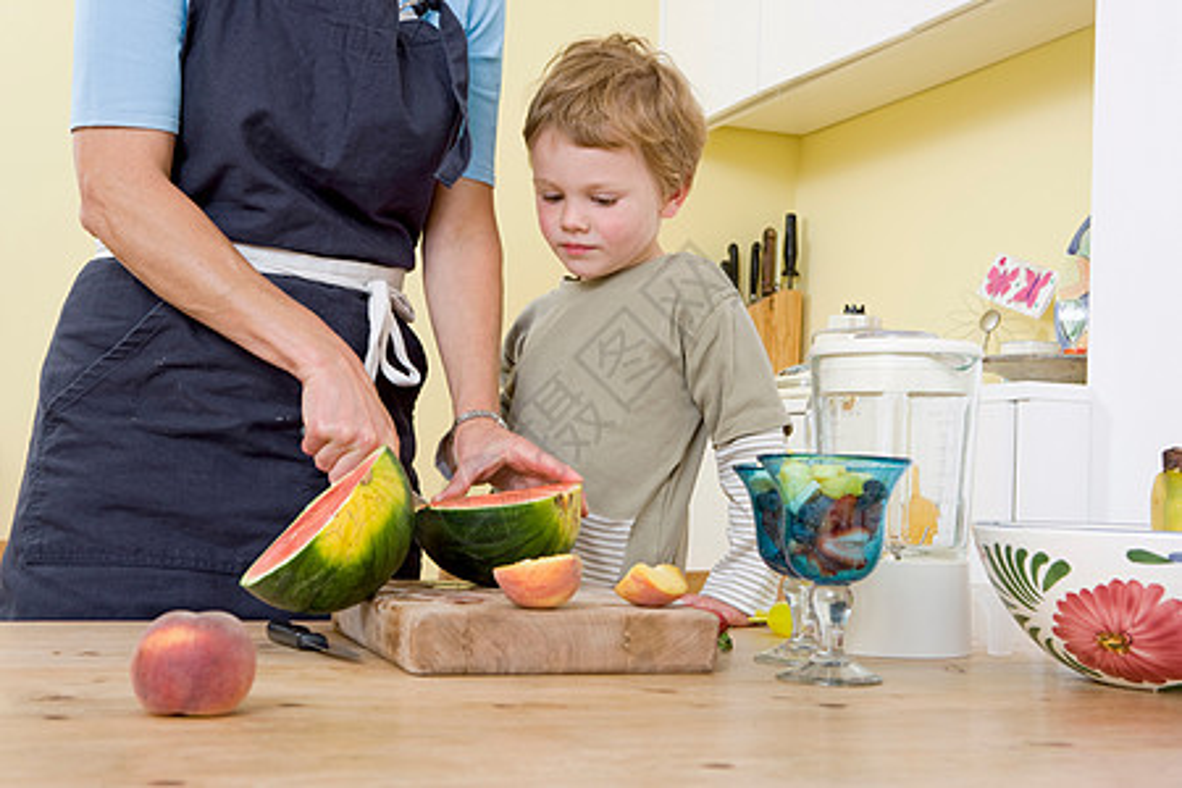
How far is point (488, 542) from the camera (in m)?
1.032
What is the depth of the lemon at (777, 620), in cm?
117.6
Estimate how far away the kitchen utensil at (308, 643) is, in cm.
94.0
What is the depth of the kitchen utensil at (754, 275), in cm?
420.7
